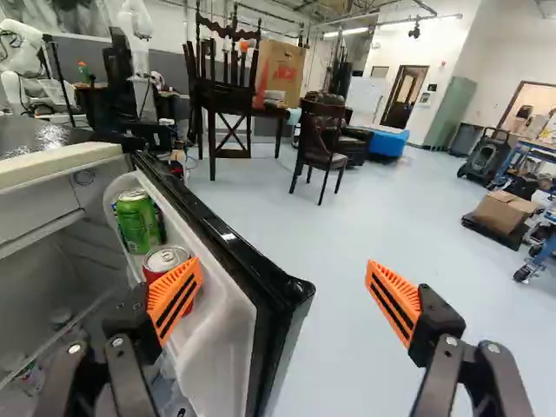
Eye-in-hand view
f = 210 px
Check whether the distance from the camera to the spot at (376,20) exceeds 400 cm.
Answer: yes
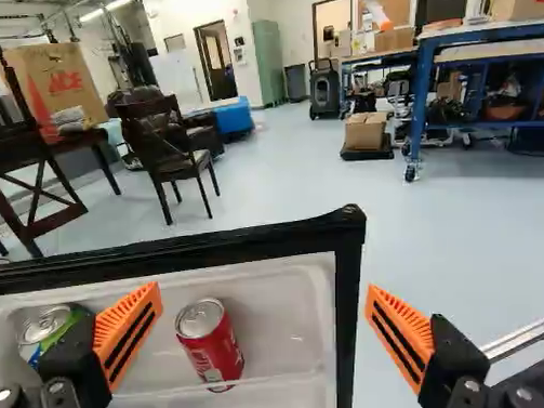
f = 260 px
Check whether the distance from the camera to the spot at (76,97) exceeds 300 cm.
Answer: no
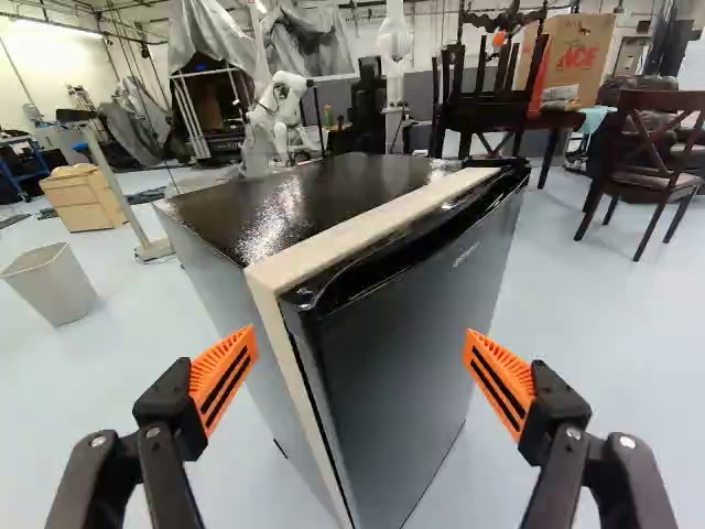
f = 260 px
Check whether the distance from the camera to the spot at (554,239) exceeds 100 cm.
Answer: yes
